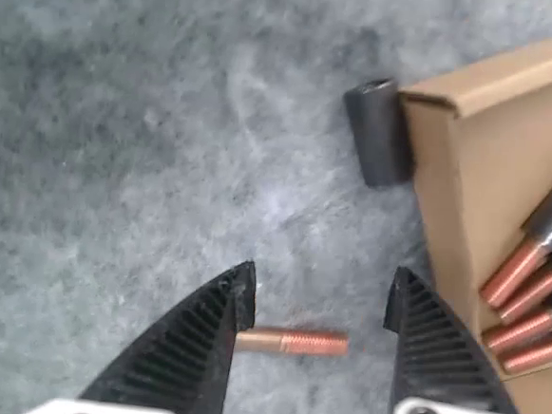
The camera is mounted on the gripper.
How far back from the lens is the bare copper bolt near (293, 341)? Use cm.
Roughly 17.5 centimetres.

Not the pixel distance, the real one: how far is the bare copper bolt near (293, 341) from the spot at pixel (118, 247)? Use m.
Around 0.078 metres, point to point.

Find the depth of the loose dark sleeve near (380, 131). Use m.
0.147 metres from the camera.

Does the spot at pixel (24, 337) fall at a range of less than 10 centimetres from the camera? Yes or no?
no

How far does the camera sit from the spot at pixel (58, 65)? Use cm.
I'd estimate 14.3 centimetres.

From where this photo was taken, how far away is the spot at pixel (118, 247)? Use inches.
That's 6.4 inches.

